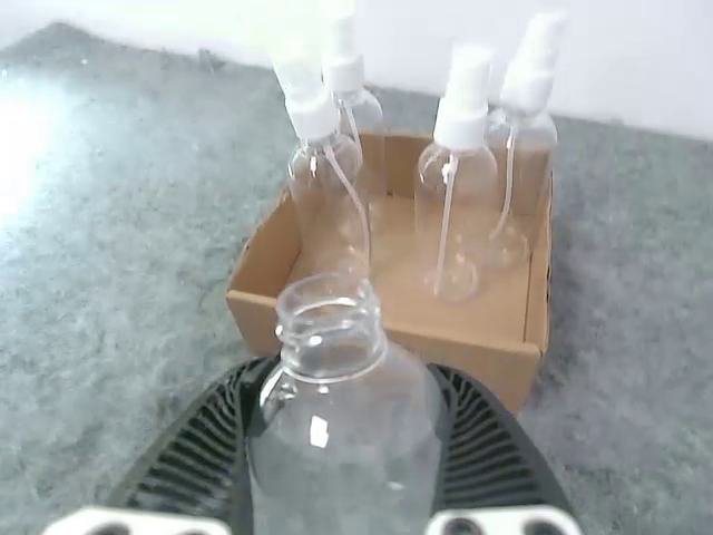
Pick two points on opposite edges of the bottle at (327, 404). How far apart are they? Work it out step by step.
True span ≈ 4.1 cm
Endpoints: (256, 404), (443, 404)
Apparent span = 443 - 256 = 187 px
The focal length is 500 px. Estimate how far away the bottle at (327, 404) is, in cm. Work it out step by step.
Distance = focal length · true span / apparent span = 500 · 4.1 / 187 = 11.0 cm
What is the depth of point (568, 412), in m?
0.251
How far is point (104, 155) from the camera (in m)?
0.418
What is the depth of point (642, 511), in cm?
22.2
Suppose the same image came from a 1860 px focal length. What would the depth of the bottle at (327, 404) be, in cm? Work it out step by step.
Distance = focal length · true span / apparent span = 1860 · 4.1 / 187 = 40.8 cm
